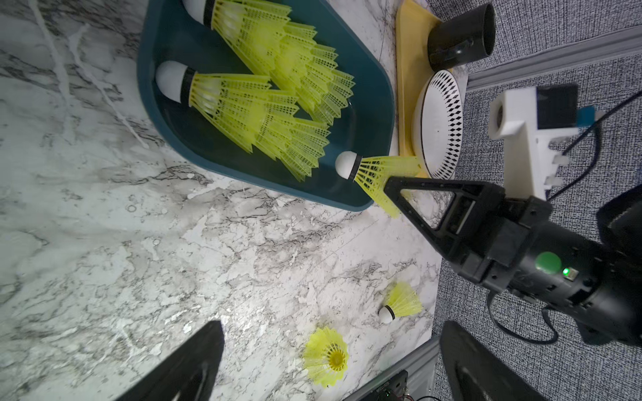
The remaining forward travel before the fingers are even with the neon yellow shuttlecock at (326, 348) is 6 inches.
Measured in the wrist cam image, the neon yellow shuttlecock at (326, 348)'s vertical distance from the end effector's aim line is 9 inches down.
